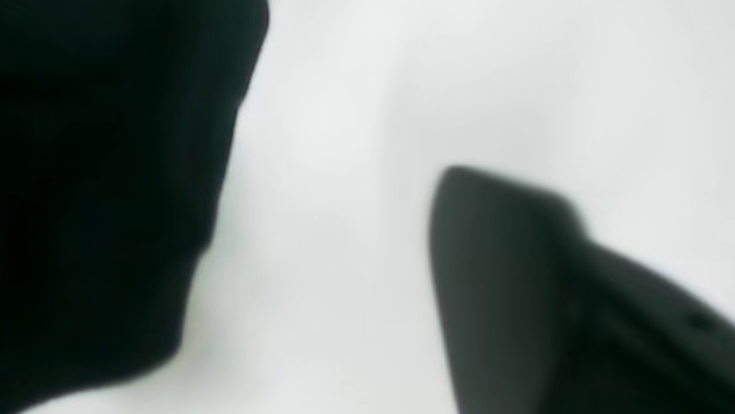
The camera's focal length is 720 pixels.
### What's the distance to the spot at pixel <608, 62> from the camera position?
267 millimeters.

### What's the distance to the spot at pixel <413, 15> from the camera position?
227 millimeters.

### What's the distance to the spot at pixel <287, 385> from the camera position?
196 millimeters.

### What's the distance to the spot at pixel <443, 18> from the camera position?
233 millimeters.

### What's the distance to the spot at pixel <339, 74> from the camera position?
213 millimeters.

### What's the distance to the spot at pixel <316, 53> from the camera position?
209 millimeters.

